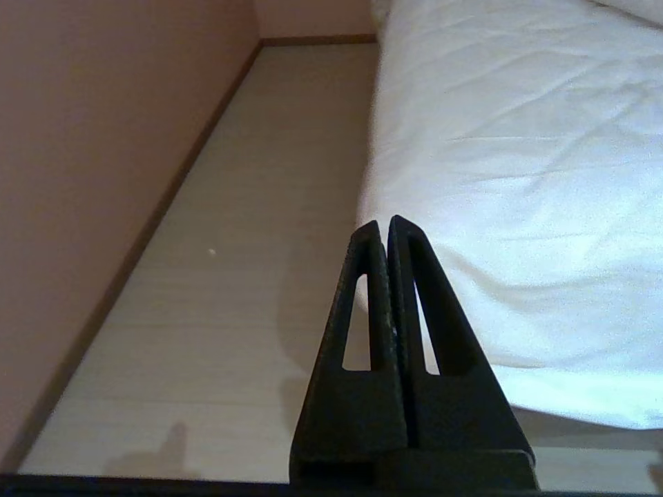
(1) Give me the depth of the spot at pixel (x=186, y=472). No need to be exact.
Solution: 830 millimeters
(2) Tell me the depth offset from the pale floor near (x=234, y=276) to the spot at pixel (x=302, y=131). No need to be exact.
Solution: 490 millimeters
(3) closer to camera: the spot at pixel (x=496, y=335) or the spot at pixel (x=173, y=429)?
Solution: The spot at pixel (x=496, y=335)
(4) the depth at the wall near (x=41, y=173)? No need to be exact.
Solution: 924 millimeters
